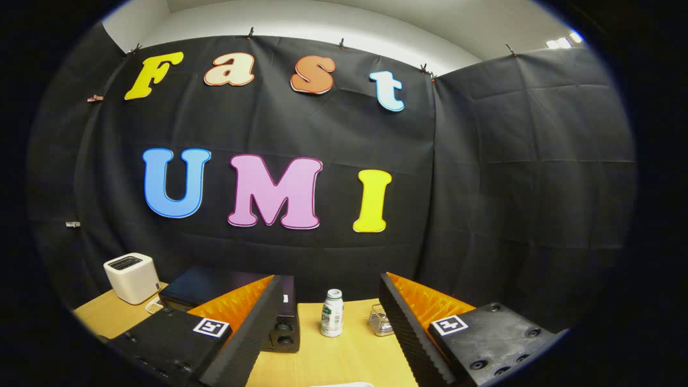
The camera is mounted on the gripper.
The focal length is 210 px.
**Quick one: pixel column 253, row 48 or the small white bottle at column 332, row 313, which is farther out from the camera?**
pixel column 253, row 48

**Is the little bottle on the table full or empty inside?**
I can't tell from the photo how much is inside the bottle.

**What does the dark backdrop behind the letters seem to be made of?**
It seems to be made of fabric, hanging with visible creases and folds.

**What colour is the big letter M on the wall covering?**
The letter M is a pinkish purple.

